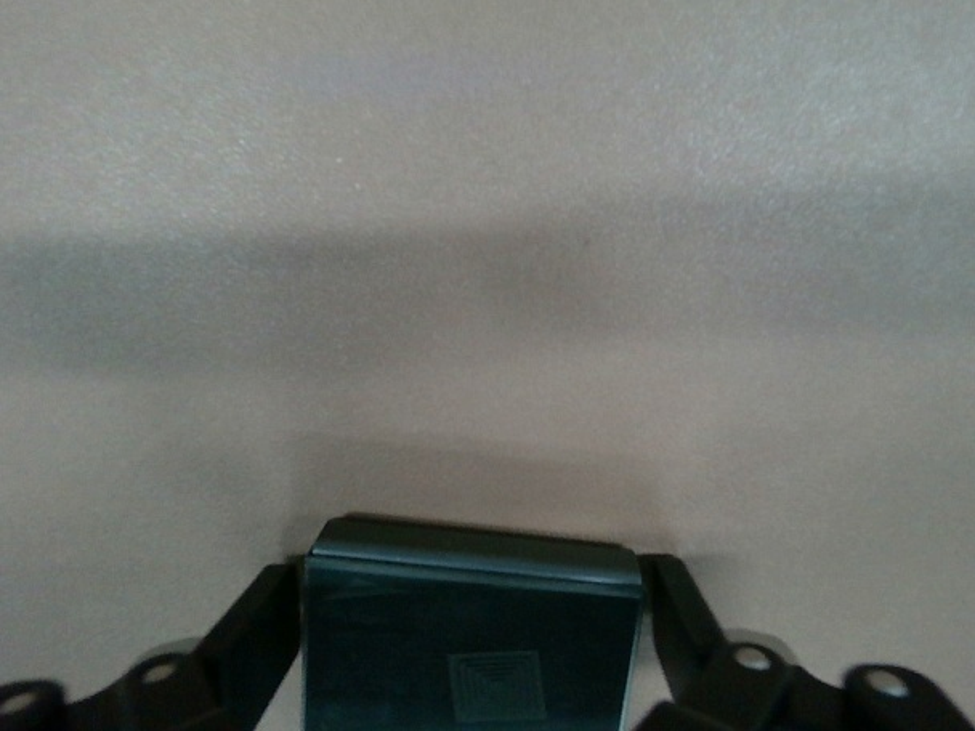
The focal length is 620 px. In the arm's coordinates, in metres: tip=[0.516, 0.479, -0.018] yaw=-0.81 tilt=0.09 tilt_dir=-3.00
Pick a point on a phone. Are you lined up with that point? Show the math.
Phone: pixel (472, 642)
Going straight down, the gripper lands at: (476, 574)
Offset right in the image ≈ 0.003 m
Offset up in the image ≈ 0.006 m (measured in the arm's xy plane; from this camera angle, the point appears below the landing spot)
Image right, in the arm's axes = (cos(yaw), sin(yaw)) = (cos(-0.81), sin(-0.81)) = (0.689, -0.724)
Image up, in the arm's axes = (-sin(yaw), cos(yaw)) = (0.724, 0.689)
Move = offset right * image right + offset up * image up = 0.003 * (0.689, -0.724) + 0.006 * (0.724, 0.689) = (0.006, 0.002) m
Target = tip + move = (0.516, 0.479) + (0.006, 0.002) = (0.522, 0.481) m
Distance to move = sqrt(0.006^2 + 0.002^2) = 0.006 m
Lined up (within 0.02 m)? 0.006 < 0.02, so yes
